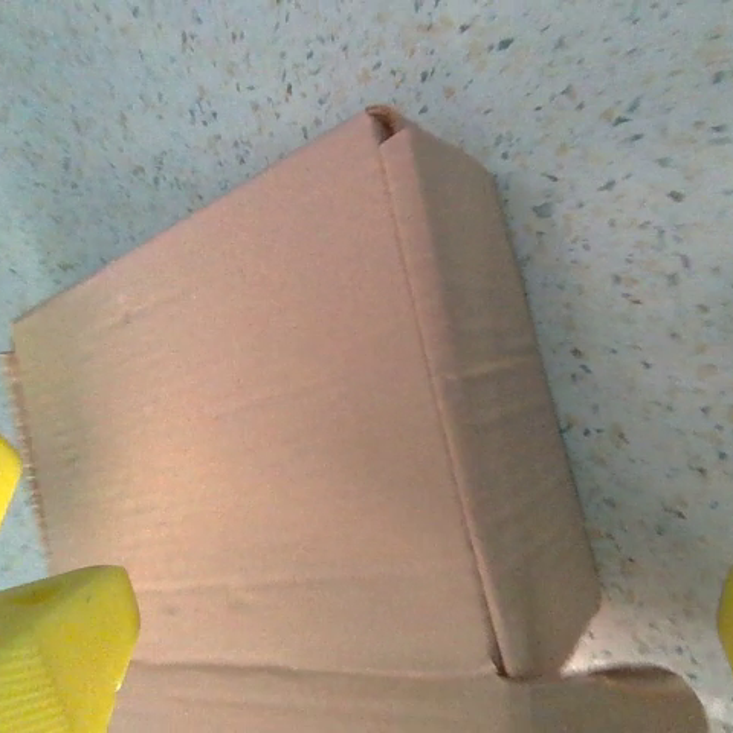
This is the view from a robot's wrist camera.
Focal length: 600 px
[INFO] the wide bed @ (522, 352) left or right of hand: Not in frame.
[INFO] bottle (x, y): Can't see any bottle.
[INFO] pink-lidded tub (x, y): Can't see any pink-lidded tub.
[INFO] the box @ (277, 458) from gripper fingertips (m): 0.046
